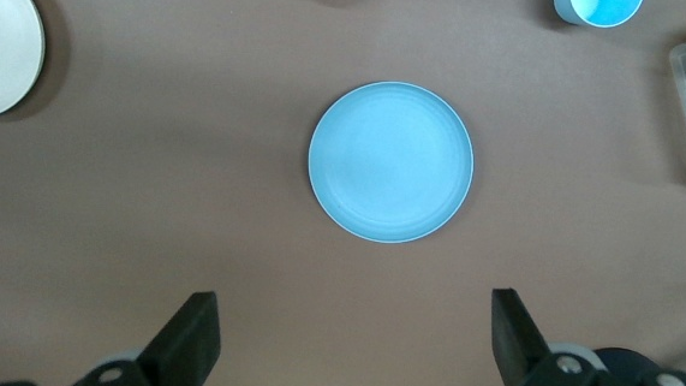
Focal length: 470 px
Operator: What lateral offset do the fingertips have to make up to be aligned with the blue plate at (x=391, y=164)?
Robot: right by 1.9 centimeters
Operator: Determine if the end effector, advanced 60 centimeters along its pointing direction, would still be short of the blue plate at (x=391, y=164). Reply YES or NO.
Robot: NO
